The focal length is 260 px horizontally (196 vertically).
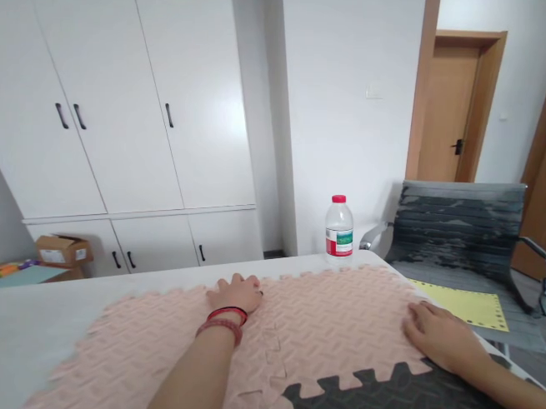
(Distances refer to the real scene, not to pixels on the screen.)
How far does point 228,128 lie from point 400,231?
1063 mm

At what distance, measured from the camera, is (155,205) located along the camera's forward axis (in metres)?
1.374

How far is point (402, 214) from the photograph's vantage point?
48.01 inches

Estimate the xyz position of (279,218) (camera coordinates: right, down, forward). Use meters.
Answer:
(0.051, 0.138, 1.972)

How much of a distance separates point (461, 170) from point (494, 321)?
10.270ft

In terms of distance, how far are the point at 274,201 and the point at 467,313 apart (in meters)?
1.400

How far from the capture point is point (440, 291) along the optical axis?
92.4 centimetres

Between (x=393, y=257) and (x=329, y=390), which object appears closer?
(x=329, y=390)

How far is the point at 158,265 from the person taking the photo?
1552mm

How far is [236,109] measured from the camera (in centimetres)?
120.2

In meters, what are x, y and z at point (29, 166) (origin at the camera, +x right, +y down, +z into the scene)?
(-1.104, -0.229, 1.266)

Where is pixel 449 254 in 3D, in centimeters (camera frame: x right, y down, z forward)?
(81.1, 30.3, 113.6)

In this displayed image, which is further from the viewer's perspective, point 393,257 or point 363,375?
point 393,257

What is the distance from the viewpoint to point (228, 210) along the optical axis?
1.425 meters

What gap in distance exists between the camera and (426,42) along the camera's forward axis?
106.5cm

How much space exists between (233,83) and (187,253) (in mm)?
1176

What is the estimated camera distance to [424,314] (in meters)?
0.387

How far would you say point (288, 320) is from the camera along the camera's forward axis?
43.3cm

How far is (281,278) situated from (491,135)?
3.526 metres

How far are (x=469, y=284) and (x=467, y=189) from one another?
0.508m
